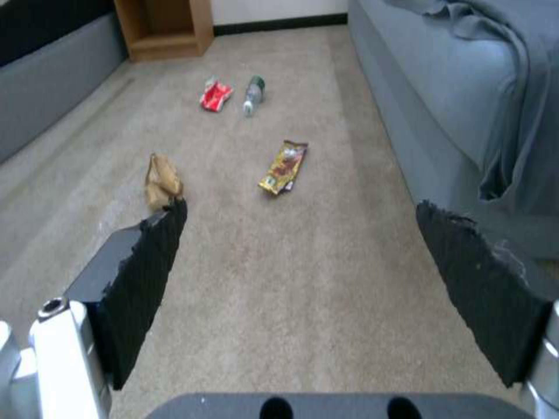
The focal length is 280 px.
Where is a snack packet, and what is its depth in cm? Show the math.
Position in the image: (278, 179)
Edge pixels: (274, 159), (297, 173)
Size in pixels = √((297 - 274)² + (173 - 159)²) = 27 px
True size ≈ 7.7 cm
Distance = focal length · true size / size in pixels = 280 · 7.7 / 27 = 79.9 cm
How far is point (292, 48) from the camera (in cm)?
148.8
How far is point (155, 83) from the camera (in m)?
1.315
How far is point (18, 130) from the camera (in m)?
0.971
